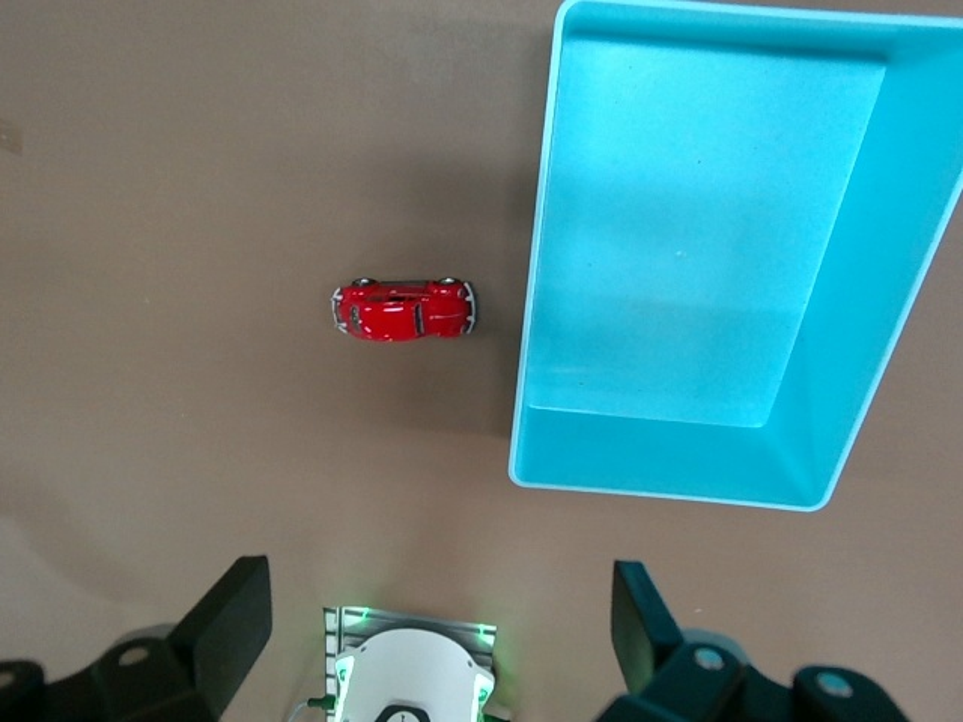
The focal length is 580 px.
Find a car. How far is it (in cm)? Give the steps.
Pixel: (372, 309)
Edge pixels: (333, 310), (474, 308)
Span in pixels = √((474 − 333)² + (310 − 308)²) = 141 px
Physical span ≈ 11.5 cm
Distance from the camera = focal length × physical span ÷ span in pixels = 580 × 11.5 ÷ 141 = 47.3 cm
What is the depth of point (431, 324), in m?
0.46
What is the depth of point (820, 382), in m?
0.44
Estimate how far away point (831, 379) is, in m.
0.42
